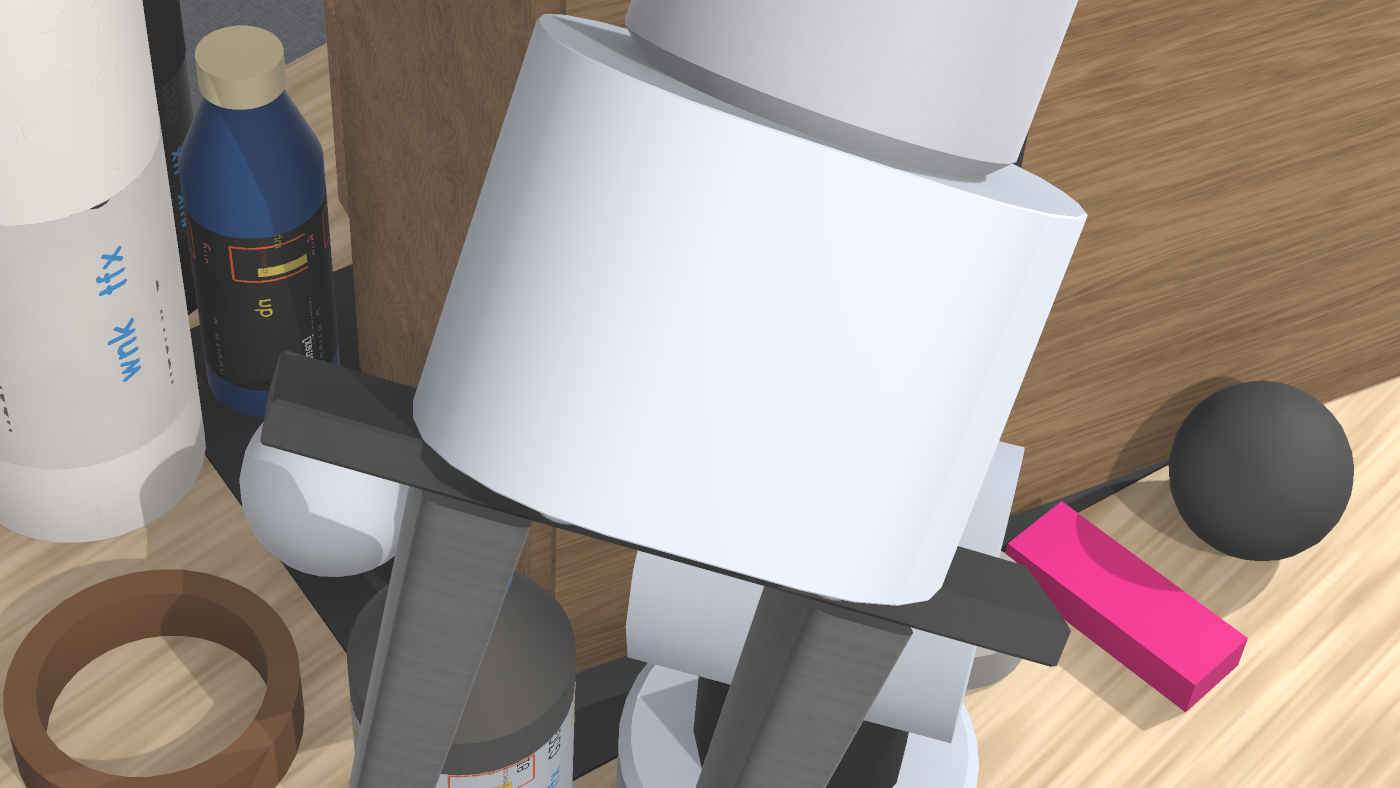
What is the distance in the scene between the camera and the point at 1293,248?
0.838 meters

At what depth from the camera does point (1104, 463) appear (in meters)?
0.880

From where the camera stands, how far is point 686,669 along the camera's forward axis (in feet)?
2.224

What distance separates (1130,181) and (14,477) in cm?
40.1

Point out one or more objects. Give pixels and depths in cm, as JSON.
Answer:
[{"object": "ball", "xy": [1261, 471], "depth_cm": 82.3}]

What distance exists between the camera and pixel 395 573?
29.4 cm

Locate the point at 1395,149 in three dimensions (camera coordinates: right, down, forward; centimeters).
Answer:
(24.8, -8.7, 82.5)

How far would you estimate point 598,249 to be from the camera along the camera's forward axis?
0.849 ft

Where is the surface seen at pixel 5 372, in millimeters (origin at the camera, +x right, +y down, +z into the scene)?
(-233, -7, 777)

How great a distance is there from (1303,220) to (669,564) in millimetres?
306

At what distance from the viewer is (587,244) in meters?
0.259

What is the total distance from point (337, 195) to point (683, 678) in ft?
1.029

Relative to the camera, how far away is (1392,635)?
84.8cm

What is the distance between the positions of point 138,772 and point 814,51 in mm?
583

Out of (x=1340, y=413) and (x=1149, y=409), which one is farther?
(x=1340, y=413)

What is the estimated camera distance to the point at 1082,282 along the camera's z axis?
792mm

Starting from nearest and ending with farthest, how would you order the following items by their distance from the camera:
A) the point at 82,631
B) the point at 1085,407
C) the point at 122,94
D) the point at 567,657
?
the point at 567,657
the point at 122,94
the point at 82,631
the point at 1085,407

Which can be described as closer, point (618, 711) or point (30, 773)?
point (30, 773)
